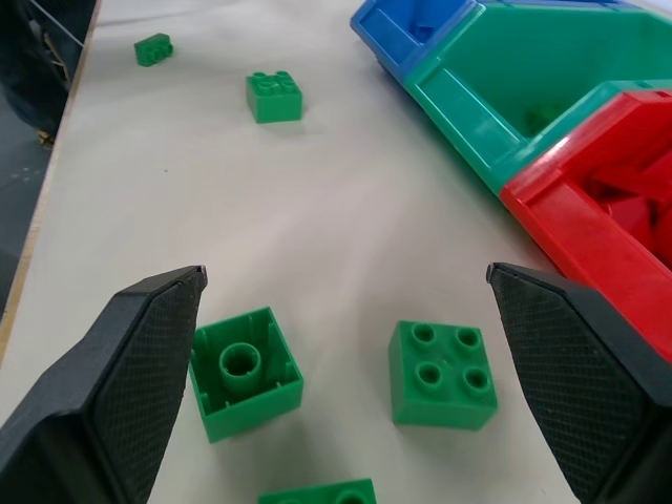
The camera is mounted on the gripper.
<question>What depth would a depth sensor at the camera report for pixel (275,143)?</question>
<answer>26.1 cm</answer>
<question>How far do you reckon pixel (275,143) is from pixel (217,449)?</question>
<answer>18.4 cm</answer>
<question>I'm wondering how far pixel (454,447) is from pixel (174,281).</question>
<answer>10.8 cm</answer>
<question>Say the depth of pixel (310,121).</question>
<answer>28.3 cm</answer>
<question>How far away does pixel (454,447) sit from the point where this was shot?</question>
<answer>13.8 cm</answer>
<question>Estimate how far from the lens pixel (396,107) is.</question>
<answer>31.0 cm</answer>
